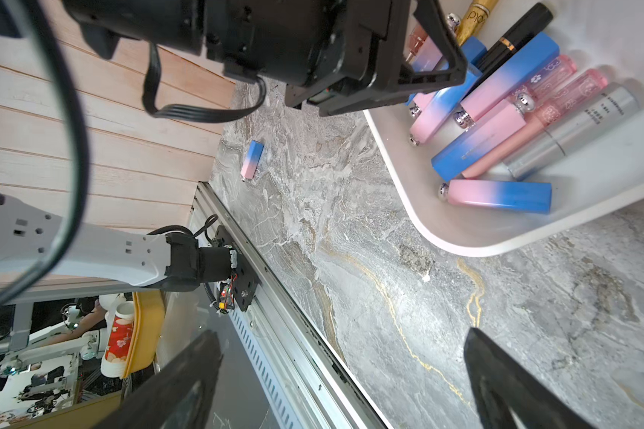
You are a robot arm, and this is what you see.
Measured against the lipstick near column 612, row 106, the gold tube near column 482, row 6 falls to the left in the image.
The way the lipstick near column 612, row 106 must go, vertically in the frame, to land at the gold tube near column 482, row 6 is up.
